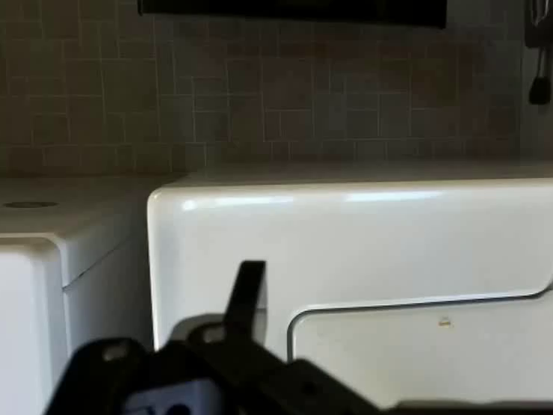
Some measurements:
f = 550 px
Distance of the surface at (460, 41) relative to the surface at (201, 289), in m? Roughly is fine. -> 1.07 meters
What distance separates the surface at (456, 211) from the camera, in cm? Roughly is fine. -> Estimated at 36 centimeters.
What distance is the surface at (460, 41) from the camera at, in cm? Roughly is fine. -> Its depth is about 122 centimeters.
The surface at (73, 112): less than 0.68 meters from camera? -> No.
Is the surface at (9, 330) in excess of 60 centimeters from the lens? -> No.
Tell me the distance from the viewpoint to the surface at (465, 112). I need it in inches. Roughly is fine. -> 49 inches or so.
